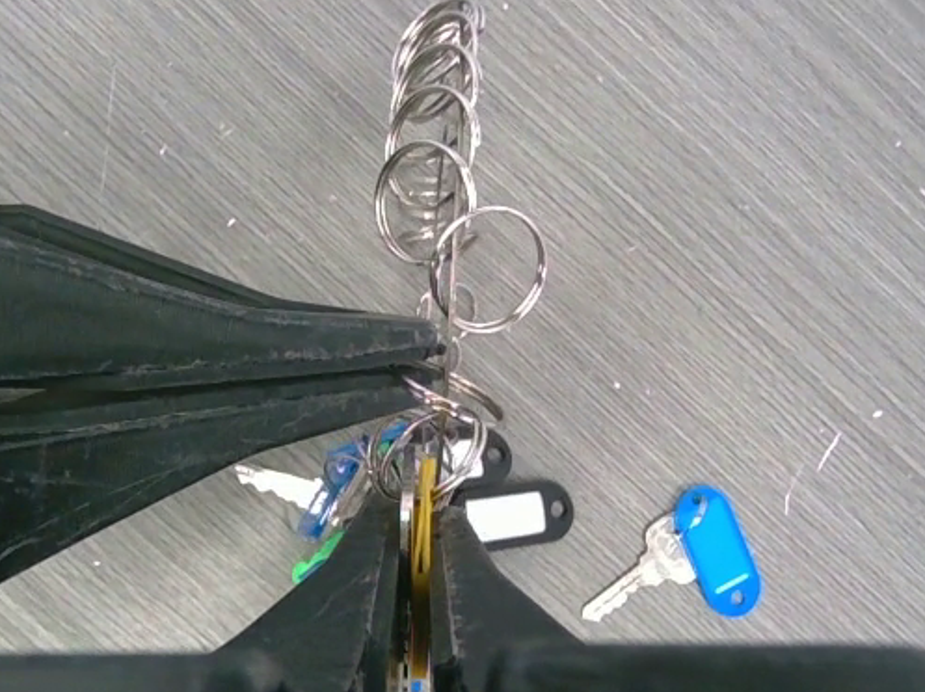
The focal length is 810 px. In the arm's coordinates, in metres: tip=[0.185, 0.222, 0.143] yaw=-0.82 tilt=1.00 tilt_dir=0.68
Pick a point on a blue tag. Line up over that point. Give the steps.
Blue tag: pixel (706, 521)
Spot straight below the gripper: (378, 524)
Gap right in the image ≈ 0.117 m
Gap up in the image ≈ 0.001 m
Image right, in the arm's axes = (cos(yaw), sin(yaw)) = (cos(-0.82), sin(-0.82)) = (0.682, -0.731)
Image up, in the arm's axes = (-sin(yaw), cos(yaw)) = (0.731, 0.682)
Move = gap right × image right + gap up × image up = 0.117 × (0.682, -0.731) + 0.001 × (0.731, 0.682) = (0.081, -0.085) m
Target = tip + move = (0.185, 0.222) + (0.081, -0.085) = (0.266, 0.137) m
Distance to move = √(0.081² + (-0.085)²) = 0.117 m
Lined up before moving (within 0.02 m)? 0.117 ≥ 0.02, so no
